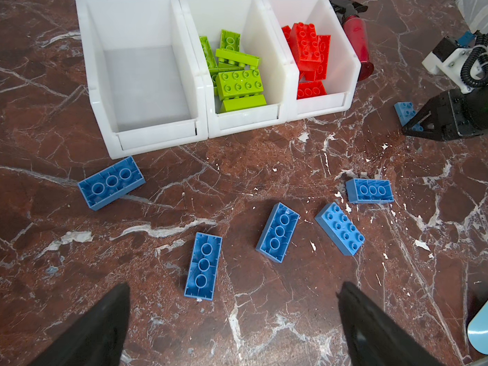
(1) In a y-up frame laid over the photo, is the y component of the offset vector from the blue studded plastic brick @ column 114, row 181 toward the lime green lego @ column 238, row 83 positive or negative?
Solution: Positive.
(2) Looking through the back of a transparency of this image, is the blue studded plastic brick @ column 114, row 181 on the left or right of the lime green lego @ column 238, row 83?
Solution: Right.
(3) Turning the picture a quarter turn counterclockwise, is the blue studded plastic brick @ column 114, row 181 then below or above the lime green lego @ column 238, row 83?
Solution: Below.
(4) Trimming the picture strip by strip from its top, does the blue studded plastic brick @ column 114, row 181 survive longer than the blue lego @ column 199, row 288?
Solution: No.
